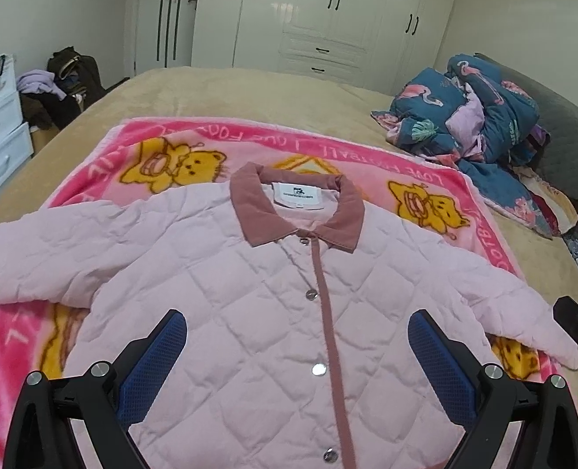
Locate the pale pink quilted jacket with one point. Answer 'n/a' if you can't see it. (261, 311)
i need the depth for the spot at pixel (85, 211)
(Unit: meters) about 0.331 m
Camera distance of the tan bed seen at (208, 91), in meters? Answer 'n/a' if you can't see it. about 0.968 m
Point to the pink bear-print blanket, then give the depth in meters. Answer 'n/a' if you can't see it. (331, 153), 0.676 m
